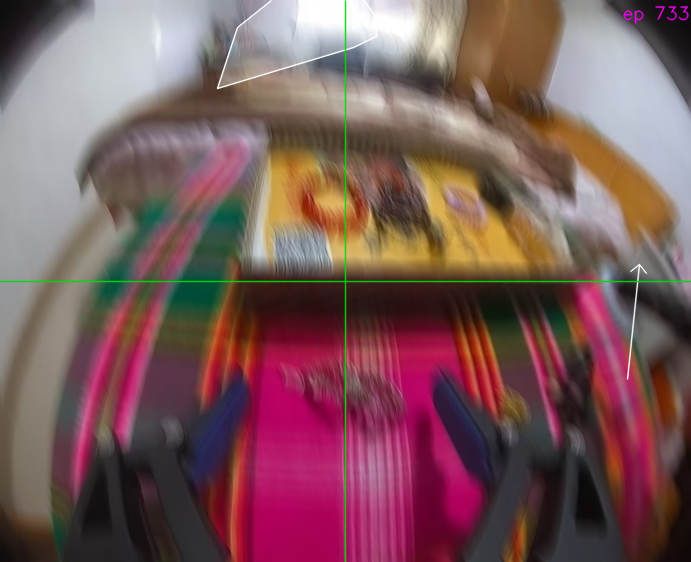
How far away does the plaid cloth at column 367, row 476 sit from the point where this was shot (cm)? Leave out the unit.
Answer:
10.1
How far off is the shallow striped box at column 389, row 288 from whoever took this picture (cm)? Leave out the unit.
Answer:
14.5
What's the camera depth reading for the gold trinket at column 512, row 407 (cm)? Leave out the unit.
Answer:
12.4
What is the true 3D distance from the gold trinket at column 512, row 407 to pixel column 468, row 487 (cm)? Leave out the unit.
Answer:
5.4
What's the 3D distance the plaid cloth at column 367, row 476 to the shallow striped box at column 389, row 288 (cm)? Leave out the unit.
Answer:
9.8
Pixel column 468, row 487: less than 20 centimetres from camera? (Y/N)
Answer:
Y
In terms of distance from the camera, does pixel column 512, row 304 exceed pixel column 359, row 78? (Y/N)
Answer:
N
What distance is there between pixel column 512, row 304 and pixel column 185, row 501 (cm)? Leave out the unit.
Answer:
22.8
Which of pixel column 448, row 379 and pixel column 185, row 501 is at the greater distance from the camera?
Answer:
pixel column 448, row 379
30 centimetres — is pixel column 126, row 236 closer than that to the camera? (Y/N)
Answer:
Y
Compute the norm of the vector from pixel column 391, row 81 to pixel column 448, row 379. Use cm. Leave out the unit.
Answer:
239.1
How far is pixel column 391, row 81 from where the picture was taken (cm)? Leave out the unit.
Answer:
158.2
